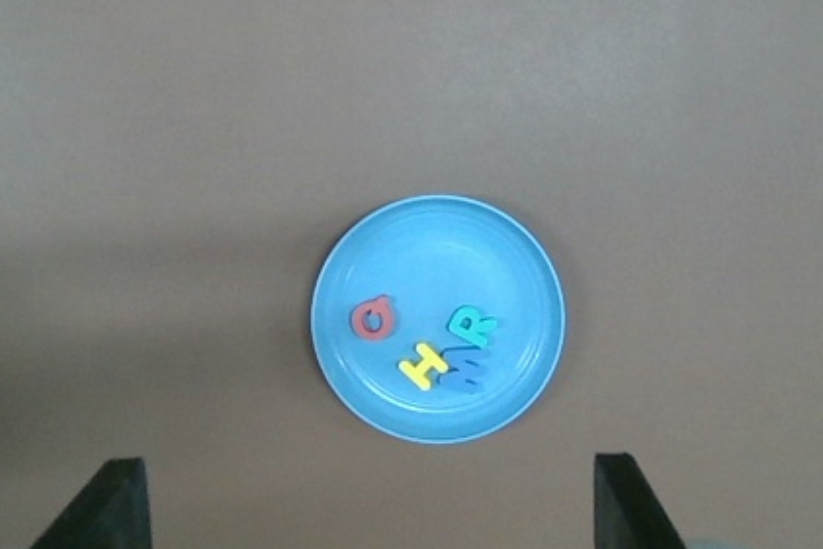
Operator: With the gripper opened to 310 mm, will the blue plate fit between the fingers?
Robot: Yes.
